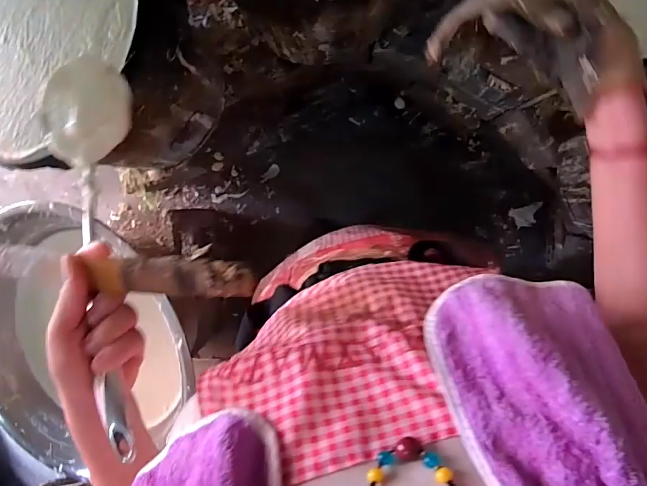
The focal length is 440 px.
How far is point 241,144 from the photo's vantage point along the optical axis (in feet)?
4.383

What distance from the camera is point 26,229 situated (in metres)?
0.681

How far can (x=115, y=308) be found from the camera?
306 mm

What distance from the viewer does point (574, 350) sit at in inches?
8.73

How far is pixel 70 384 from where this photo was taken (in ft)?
0.952

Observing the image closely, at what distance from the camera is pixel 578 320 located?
24.8 cm

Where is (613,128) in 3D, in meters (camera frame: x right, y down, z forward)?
(0.237, -0.086, 0.292)

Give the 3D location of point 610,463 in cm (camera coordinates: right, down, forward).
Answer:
(12.5, 10.4, 14.8)

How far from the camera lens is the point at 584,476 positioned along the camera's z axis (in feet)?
0.515

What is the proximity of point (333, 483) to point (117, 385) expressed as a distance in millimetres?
183

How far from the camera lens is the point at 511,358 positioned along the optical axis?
224 millimetres

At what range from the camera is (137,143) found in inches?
28.63

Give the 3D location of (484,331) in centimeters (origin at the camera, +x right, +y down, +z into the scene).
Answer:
(9.6, 5.5, 24.9)
